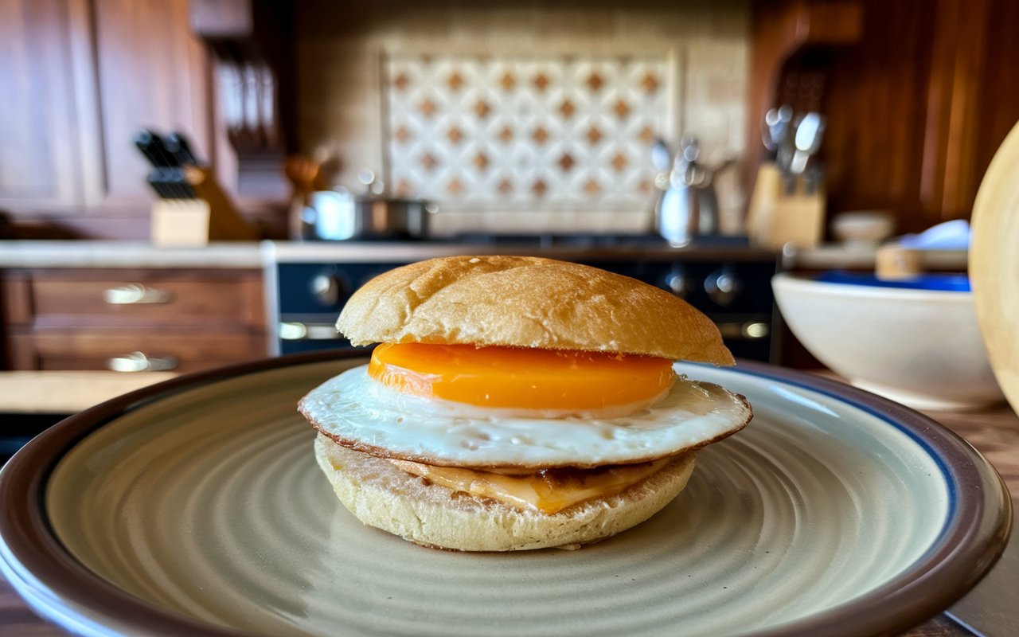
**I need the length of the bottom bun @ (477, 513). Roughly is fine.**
83 mm.

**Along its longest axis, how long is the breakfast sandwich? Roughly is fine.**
114 mm.

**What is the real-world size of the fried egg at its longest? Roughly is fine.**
118 mm.

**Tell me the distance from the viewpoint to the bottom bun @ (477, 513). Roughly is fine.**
168 mm.

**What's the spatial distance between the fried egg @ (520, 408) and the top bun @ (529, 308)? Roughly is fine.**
27 mm.

